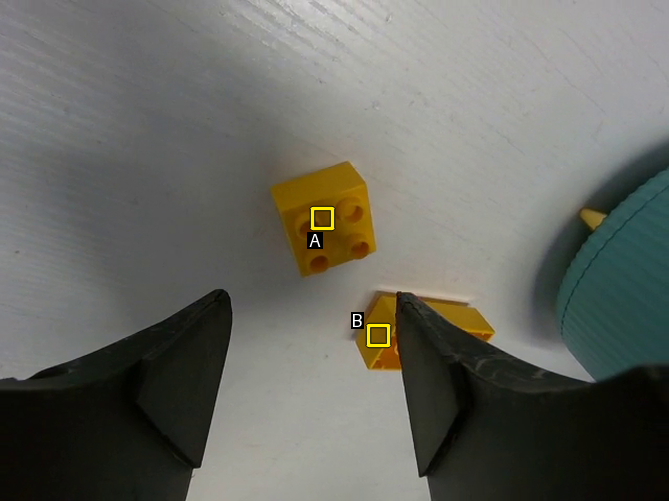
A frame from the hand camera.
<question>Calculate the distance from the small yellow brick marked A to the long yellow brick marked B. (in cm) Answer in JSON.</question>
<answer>{"value_cm": 7.5}</answer>
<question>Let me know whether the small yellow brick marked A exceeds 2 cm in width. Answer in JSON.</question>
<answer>{"value": true}</answer>
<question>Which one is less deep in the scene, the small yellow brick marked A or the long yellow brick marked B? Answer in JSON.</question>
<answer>{"value": "small yellow brick"}</answer>
